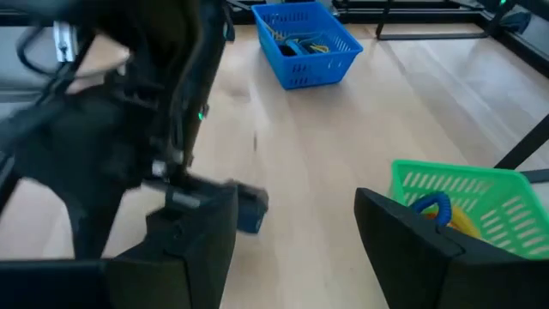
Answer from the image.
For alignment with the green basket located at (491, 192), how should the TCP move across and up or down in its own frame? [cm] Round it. right: 18; down: 6
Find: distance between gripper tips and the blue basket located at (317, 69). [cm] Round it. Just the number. 29
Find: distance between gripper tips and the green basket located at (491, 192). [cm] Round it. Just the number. 23
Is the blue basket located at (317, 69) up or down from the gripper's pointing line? up
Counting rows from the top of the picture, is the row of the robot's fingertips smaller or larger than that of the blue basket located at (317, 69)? larger
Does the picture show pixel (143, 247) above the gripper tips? no
